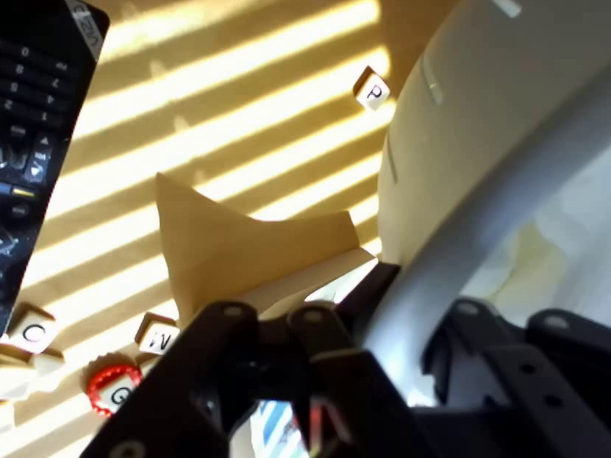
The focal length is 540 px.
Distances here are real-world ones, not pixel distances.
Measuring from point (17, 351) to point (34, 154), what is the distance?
0.114 meters

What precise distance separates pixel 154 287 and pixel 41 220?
0.084 m

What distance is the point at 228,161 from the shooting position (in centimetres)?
30.8

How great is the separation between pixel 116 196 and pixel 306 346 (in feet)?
0.657

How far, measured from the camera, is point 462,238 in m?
0.108

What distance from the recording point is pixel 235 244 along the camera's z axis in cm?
33.0

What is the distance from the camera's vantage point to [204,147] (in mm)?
297

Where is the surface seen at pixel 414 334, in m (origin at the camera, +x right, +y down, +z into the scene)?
(0.024, 0.024, 0.121)

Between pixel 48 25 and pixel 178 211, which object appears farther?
pixel 178 211

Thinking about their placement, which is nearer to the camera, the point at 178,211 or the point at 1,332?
the point at 1,332

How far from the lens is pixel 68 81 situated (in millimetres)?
232

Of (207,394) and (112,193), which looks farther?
(112,193)

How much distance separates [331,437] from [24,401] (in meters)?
0.260

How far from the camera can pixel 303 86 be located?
31.6 centimetres

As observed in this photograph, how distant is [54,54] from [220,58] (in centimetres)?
8.5

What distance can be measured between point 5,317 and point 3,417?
0.076 m

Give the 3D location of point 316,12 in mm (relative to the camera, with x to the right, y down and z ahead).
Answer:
(6, -122, 304)

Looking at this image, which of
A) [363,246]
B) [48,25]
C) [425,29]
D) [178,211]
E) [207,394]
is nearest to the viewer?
[207,394]

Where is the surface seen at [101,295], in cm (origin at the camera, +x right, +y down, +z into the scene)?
(-11.3, 3.7, 29.7)

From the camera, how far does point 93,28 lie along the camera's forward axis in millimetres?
232

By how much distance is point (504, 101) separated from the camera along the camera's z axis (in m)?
0.106

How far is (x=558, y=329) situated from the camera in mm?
119

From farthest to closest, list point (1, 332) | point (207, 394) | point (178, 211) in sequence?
point (178, 211) → point (1, 332) → point (207, 394)
